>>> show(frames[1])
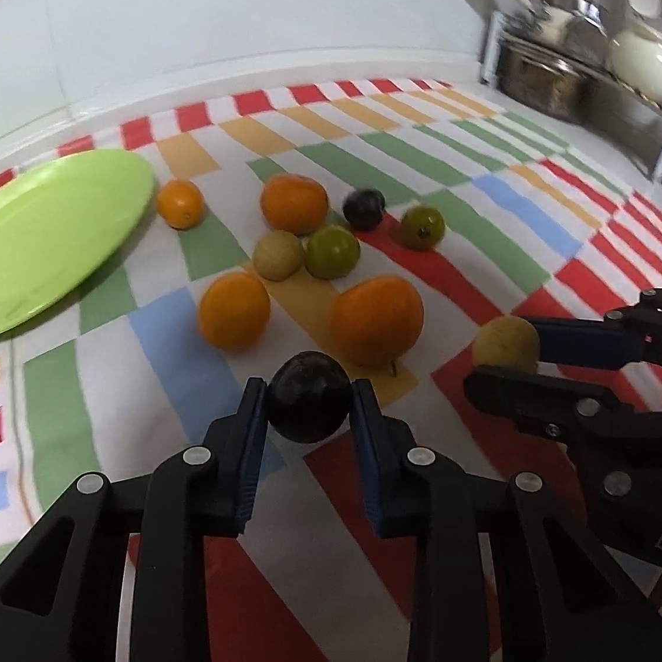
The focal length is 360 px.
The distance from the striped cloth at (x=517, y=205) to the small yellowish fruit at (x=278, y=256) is 0.212 meters.
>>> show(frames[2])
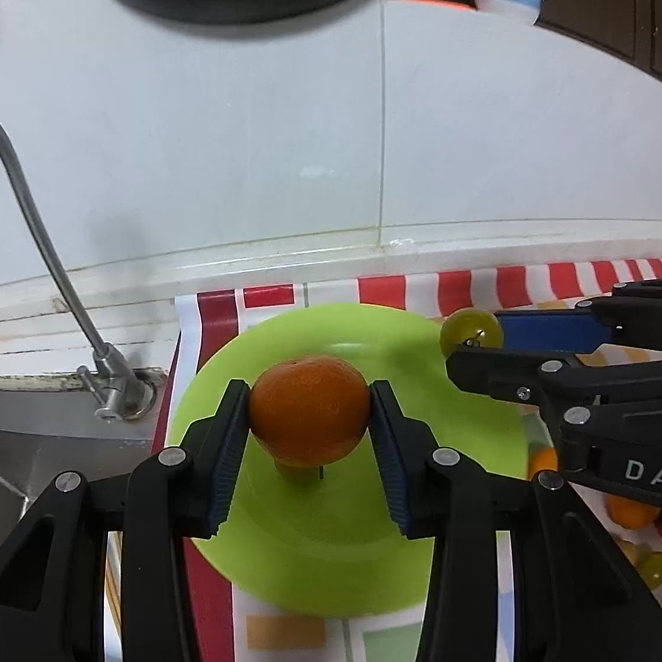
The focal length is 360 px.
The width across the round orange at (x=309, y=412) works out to 0.037 meters.
